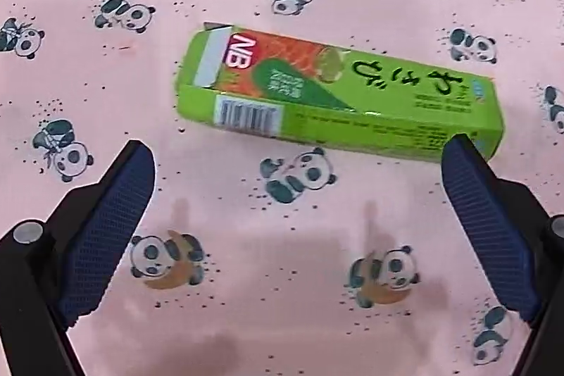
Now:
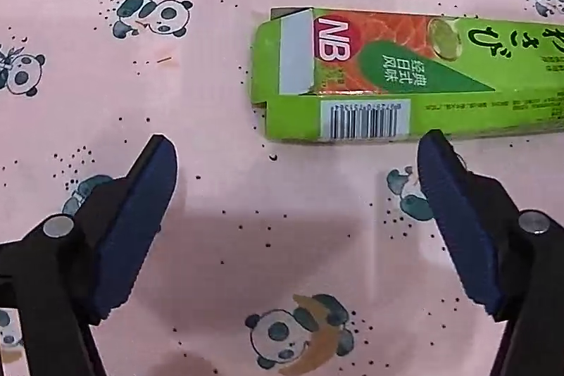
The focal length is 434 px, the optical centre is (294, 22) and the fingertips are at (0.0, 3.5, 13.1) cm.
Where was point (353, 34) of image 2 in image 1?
[256, 50]
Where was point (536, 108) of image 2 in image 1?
[397, 135]
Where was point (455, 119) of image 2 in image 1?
[320, 129]
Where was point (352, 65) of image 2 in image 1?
[247, 73]
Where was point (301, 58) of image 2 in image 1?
[213, 61]
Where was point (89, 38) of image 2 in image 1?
[77, 24]
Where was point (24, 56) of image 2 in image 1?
[31, 30]
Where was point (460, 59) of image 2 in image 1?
[336, 83]
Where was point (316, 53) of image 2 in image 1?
[224, 60]
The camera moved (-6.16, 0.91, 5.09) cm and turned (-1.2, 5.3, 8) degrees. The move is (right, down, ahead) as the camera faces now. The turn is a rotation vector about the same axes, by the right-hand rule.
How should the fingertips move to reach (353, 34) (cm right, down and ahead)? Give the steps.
Same point in image 1: (256, 50)
Lens distortion: small
Corrected for the turn = (256, 50) rotated by (1.2, -5.3, -8) degrees = (219, 49)
Disparity in x = 219 - 353 = -134 px
Pixels from centre = 219 - 294 = -75 px
Depth = (focal length × move right - pixels from centre × move ahead) / disparity = (434 × (-6.16) - (-75) × 5.09) / (-134) = (-2673.44 - (-381.75)) / (-134) = -2291.69 / (-134) = 17.1 cm
Right of the camera = (x - centre x) × depth / focal length = (353 - 294) × 17.1 / 434 = 2.3 cm
Down from the camera = (y - centre y) × depth / focal length = (34 - 22) × 17.1 / 434 = 0.5 cm
Offset = (right, down, depth) - fingertips = (2.3, 0.5, 17.1) - (0.0, 3.5, 13.1) = (2.3, -3.0, 4.0) cm
Would the fingertips close on that exact spot? no
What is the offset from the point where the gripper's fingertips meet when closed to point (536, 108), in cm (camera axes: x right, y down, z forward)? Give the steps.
Same point in image 1: (397, 135)
Lens distortion: too large to triangulate
Depth ≈ 15.8 cm
Right of the camera ≈ 10.1 cm
Down from the camera ≈ 3.6 cm
Offset = (right, down, depth) - fingertips = (10.1, 3.6, 15.8) - (0.0, 3.5, 13.1) = (10.1, 0.1, 2.7) cm
Would the fingertips close on that exact spot? no
